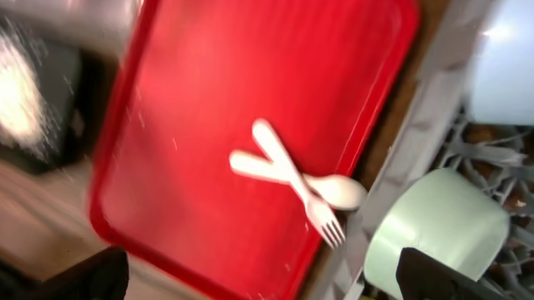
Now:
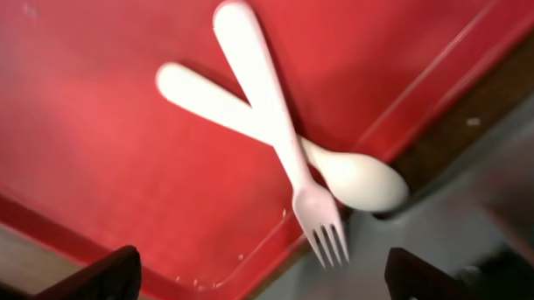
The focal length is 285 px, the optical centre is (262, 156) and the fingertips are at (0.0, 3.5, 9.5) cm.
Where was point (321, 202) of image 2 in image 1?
[321, 207]
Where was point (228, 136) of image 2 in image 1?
[267, 184]
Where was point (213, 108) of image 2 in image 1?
[256, 167]
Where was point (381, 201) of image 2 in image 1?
[353, 199]
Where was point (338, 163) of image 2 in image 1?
[325, 183]
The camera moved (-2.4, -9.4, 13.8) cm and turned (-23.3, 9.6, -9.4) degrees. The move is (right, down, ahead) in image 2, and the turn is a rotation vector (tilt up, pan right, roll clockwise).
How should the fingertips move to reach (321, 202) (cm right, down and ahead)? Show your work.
In image 1: (321, 207)
Lens distortion: small
Corrected for the turn = (321, 207) rotated by (23.3, -9.6, 9.4) degrees = (273, 95)
Disparity in y = 95 - 202 = -107 px
Pixels from centre = 95 - 156 = -61 px
Depth = (focal length * move down - pixels from centre * move ahead) / disparity = (285 * (-9.4) - (-61) * 13.8) / (-107) = (-2679 - (-841.8)) / (-107) = -1837.2 / (-107) = 17.2 cm
Right of the camera = (x - centre x) * depth / focal length = (321 - 262) * 17.2 / 285 = 3.6 cm
Down from the camera = (y - centre y) * depth / focal length = (202 - 156) * 17.2 / 285 = 2.8 cm
From the fingertips = (right, down, depth) - fingertips = (3.6, 2.8, 17.2) - (0.0, 3.5, 9.5) = (3.6, -0.7, 7.7) cm
Between the fingers? no
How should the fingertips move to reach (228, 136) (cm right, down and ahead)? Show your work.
In image 1: (267, 184)
Lens distortion: small
Corrected for the turn = (267, 184) rotated by (23.3, -9.6, 9.4) degrees = (223, 61)
Disparity in y = 61 - 136 = -75 px
Pixels from centre = 61 - 156 = -95 px
Depth = (focal length * move down - pixels from centre * move ahead) / disparity = (285 * (-9.4) - (-95) * 13.8) / (-75) = (-2679 - (-1311)) / (-75) = -1368 / (-75) = 18.2 cm
Right of the camera = (x - centre x) * depth / focal length = (228 - 262) * 18.2 / 285 = -2.2 cm
Down from the camera = (y - centre y) * depth / focal length = (136 - 156) * 18.2 / 285 = -1.3 cm
From the fingertips = (right, down, depth) - fingertips = (-2.2, -1.3, 18.2) - (0.0, 3.5, 9.5) = (-2.2, -4.8, 8.7) cm
Between the fingers? no
